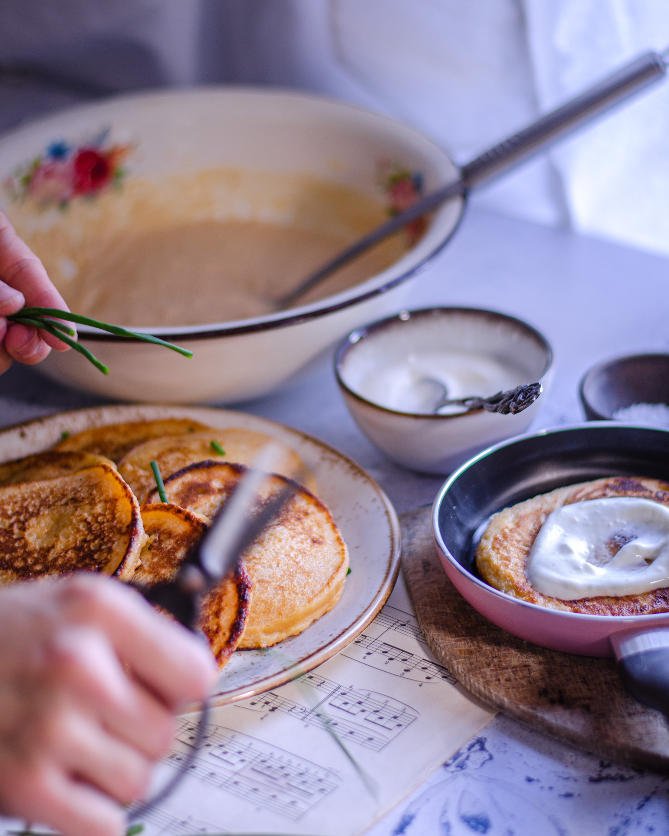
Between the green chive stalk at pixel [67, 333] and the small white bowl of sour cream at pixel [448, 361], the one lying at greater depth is the small white bowl of sour cream.
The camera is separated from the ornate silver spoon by 60 cm.
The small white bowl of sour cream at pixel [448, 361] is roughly 12 cm across.
